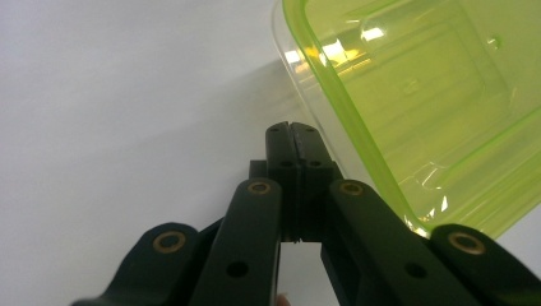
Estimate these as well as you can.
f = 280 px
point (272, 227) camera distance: 2.5 inches.
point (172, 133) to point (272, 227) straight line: 3.8 inches.
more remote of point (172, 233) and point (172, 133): Point (172, 133).
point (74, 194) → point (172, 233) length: 3.7 inches.
